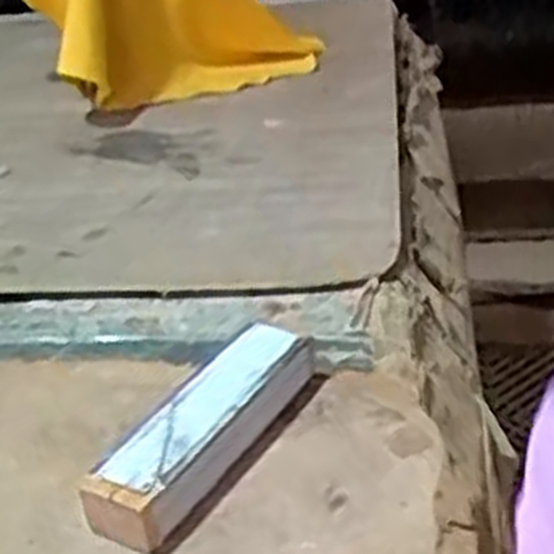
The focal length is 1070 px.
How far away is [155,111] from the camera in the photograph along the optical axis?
100.2 cm

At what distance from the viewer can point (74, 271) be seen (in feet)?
2.456

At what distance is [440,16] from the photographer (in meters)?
2.248

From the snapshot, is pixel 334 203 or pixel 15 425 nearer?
pixel 15 425

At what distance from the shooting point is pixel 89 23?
957 mm

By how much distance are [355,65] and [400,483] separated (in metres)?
0.625

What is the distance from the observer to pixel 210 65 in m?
1.065

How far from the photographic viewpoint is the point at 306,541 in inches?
19.76

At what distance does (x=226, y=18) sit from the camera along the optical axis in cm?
107.9

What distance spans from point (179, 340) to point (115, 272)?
98 mm

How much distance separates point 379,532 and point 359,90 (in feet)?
1.910

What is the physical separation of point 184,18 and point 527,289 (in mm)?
1069

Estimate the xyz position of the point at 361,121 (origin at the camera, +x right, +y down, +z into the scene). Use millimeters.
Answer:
(75, -137, 942)

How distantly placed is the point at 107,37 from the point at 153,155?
0.422 ft

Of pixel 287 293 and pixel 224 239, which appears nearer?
pixel 287 293

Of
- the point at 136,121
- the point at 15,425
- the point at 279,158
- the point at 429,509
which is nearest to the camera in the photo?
the point at 429,509

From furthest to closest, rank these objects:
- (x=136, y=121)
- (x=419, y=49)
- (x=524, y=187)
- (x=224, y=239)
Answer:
(x=524, y=187) → (x=419, y=49) → (x=136, y=121) → (x=224, y=239)

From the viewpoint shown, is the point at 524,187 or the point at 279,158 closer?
the point at 279,158

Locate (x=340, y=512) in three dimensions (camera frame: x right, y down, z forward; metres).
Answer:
(0.031, 0.115, 0.517)

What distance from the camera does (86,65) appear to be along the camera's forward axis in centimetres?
95.4

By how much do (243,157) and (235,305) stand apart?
0.224 metres

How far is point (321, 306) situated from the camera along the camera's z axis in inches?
27.19

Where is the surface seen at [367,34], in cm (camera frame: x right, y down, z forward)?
(9.6, -25.5, 112.8)
